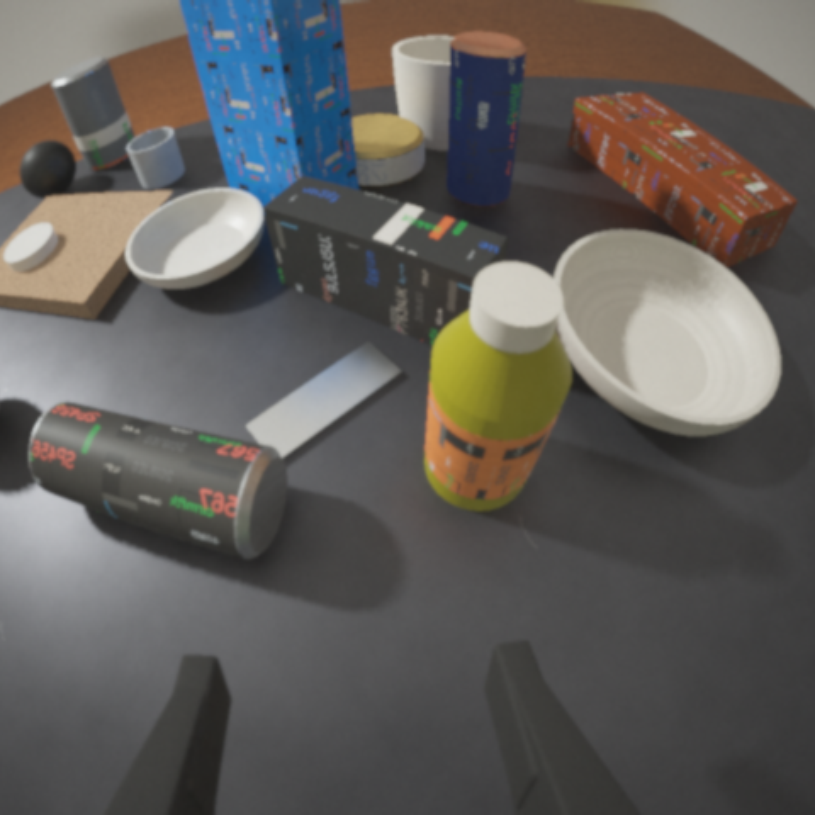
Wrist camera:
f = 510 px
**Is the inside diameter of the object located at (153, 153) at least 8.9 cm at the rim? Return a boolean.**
False

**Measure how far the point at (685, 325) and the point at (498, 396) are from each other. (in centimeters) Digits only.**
21.9

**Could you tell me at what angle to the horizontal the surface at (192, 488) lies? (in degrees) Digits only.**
20

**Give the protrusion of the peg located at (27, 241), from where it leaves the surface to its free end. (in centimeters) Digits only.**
1.2

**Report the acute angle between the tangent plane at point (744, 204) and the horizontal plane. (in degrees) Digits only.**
1

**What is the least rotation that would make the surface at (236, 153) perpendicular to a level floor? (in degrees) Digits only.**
0

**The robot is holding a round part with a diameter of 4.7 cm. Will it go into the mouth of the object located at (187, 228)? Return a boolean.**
True

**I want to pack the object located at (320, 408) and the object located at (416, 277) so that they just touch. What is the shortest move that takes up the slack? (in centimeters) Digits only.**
1.8

